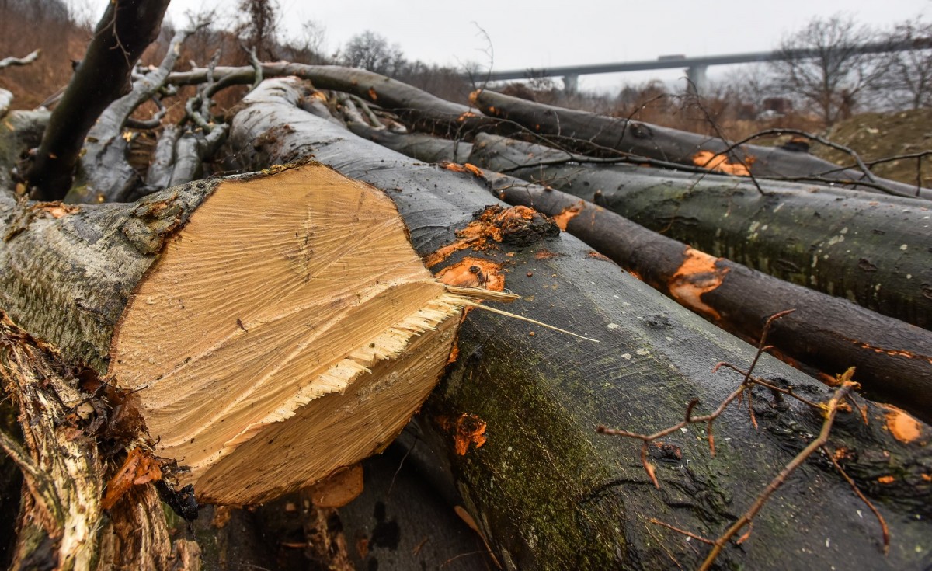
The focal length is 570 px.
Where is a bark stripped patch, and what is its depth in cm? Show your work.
Location: (498, 231)
Edge pixels: (424, 259), (548, 218)
Span in the image = sqrt((548 - 424)^2 + (259 - 218)^2) = 131 px
Physical span: about 21.1 cm
Distance from the camera = focal length * physical span / span in the image = 570 * 21.1 / 131 = 91.8 cm
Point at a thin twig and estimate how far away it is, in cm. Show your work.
Location: (863, 499)
Edge pixels: (825, 446), (889, 551)
Span in the image = sqrt((889 - 825)^2 + (551 - 446)^2) = 123 px
Physical span: about 10.8 cm
Distance from the camera = focal length * physical span / span in the image = 570 * 10.8 / 123 = 50.0 cm
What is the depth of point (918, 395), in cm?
85.0
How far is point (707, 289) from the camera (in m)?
1.080
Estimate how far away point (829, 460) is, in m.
0.566
